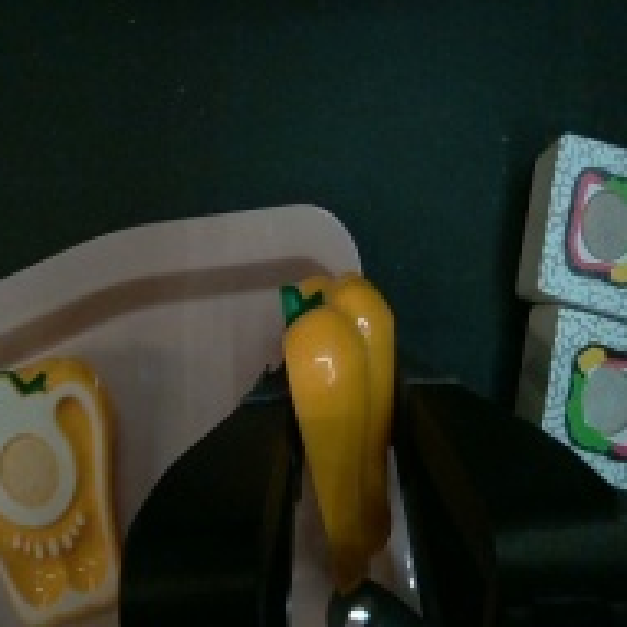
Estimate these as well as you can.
Q: What is the depth value of the pink tray seen at (x=162, y=277)?
A: 16.5 cm B: 10.4 cm
A: A
Q: how far is it the spot at (x=343, y=64) to the pink tray seen at (x=162, y=277)
A: 8.3 cm B: 11.6 cm
A: A
Q: Looking at this photo, what's the depth of the spot at (x=27, y=438)?
A: 3.4 cm B: 7.2 cm C: 15.0 cm D: 31.3 cm
A: C
Q: How far back from the lens is the spot at (x=50, y=585)?
A: 70.7 cm B: 15.5 cm C: 42.6 cm D: 25.7 cm
A: B
Q: For this image, determine the depth of the spot at (x=162, y=27).
A: 3.9 cm B: 18.0 cm C: 8.4 cm D: 1.8 cm
A: B
Q: From the camera, how far is the spot at (x=211, y=64)?
A: 18.0 cm B: 27.8 cm
A: A
